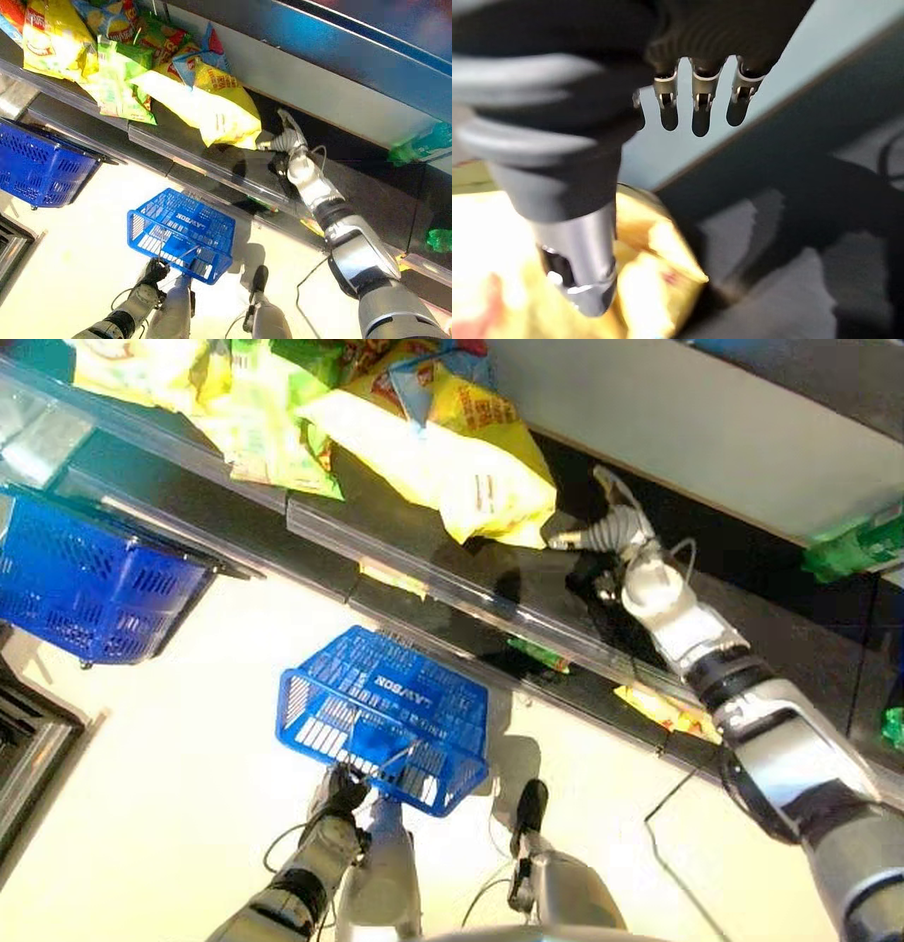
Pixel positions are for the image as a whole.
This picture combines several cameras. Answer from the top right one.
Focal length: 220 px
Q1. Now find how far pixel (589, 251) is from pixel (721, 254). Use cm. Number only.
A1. 15.5

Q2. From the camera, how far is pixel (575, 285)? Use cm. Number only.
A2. 9.5

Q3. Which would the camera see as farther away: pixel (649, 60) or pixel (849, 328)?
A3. pixel (849, 328)

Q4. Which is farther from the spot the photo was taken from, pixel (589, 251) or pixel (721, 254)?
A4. pixel (721, 254)

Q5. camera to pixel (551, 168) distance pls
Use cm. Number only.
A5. 5.8

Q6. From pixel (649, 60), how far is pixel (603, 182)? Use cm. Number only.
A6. 4.0

